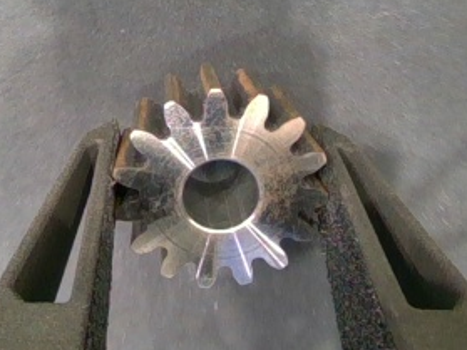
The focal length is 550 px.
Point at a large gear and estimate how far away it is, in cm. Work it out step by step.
Position in the image: (210, 225)
Opposite edges: (116, 171), (308, 203)
Span in the image = √((308 - 116)² + (203 - 171)²) = 195 px
Real span ≈ 4.1 cm
Depth = focal length × real span / span in the image = 550 × 4.1 / 195 = 11.6 cm
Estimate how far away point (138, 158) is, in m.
0.114
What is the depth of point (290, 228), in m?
0.118
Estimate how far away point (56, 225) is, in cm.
9.2
